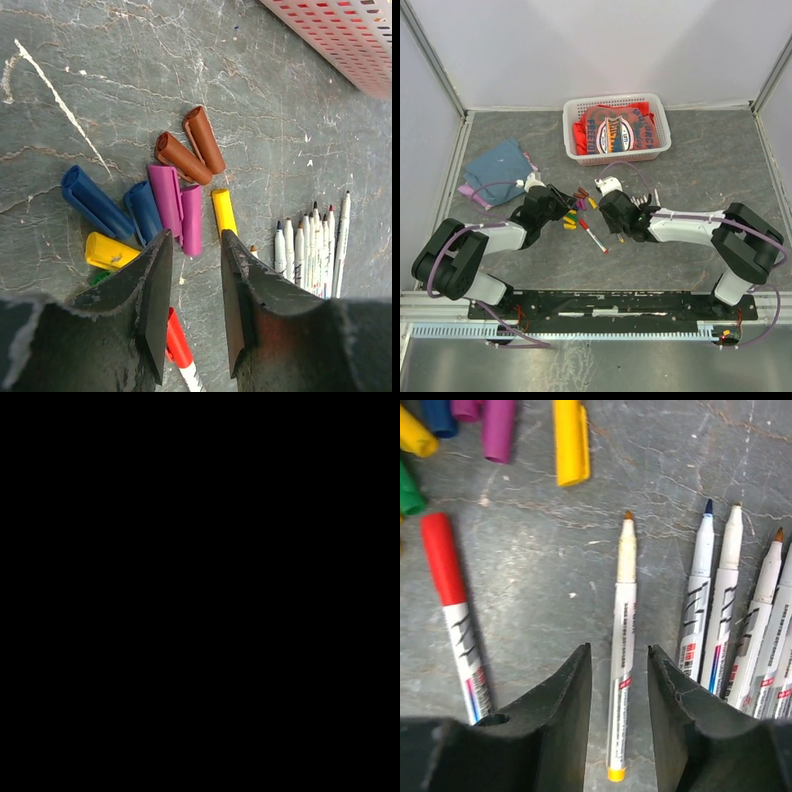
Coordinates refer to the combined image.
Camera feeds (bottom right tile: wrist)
Prompt: How big is the gap between the gripper tips and the single uncapped pen @ (x=623, y=607)?
Response: About 24 millimeters

Prompt: sideways offset the red-capped pen @ (x=456, y=621) vs gripper
Response: Left by 77 millimeters

Prompt: What's the remaining forward stroke to the red-capped pen @ (x=456, y=621)?
Response: About 21 millimeters

